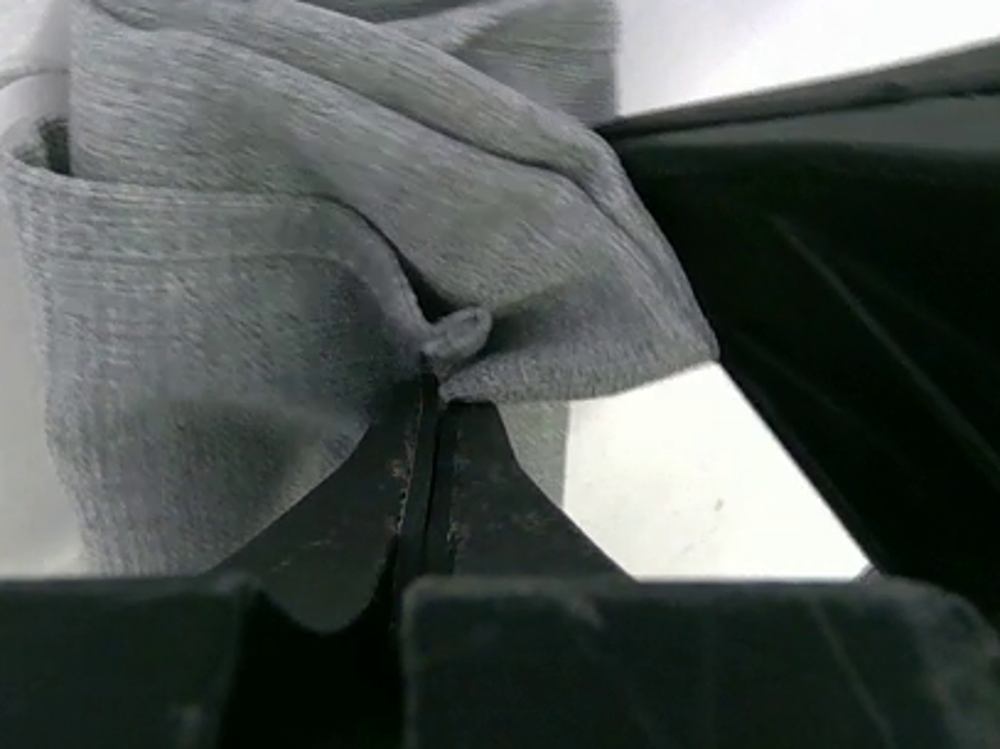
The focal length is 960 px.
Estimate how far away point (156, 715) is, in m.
0.03
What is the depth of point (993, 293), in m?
0.09
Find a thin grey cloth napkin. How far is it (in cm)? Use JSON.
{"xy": [320, 182], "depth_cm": 12.5}
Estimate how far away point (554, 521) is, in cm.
9.0
